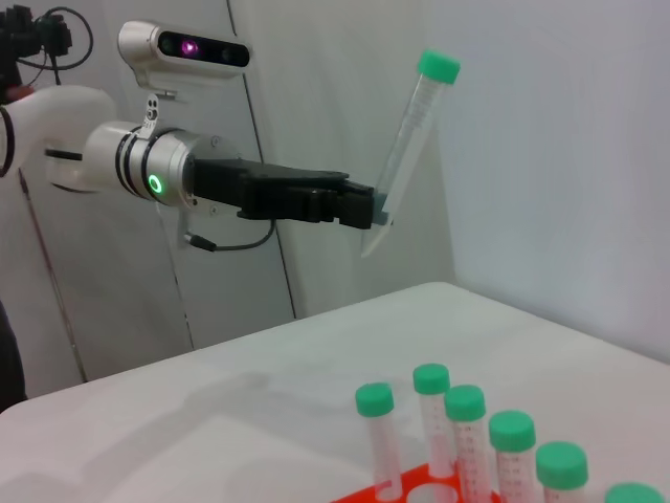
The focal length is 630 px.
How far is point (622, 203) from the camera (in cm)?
64.6
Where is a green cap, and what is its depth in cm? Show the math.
Location: (561, 463)
Edges: (536, 466), (586, 466)
Size in pixels = 586 - 536 = 50 px
Physical size ≈ 2.1 cm
Distance = focal length * physical size / size in pixels = 630 * 2.1 / 50 = 26.5 cm
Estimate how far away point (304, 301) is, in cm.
207.7
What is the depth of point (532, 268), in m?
0.80
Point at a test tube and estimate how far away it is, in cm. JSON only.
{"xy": [373, 397], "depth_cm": 36.0}
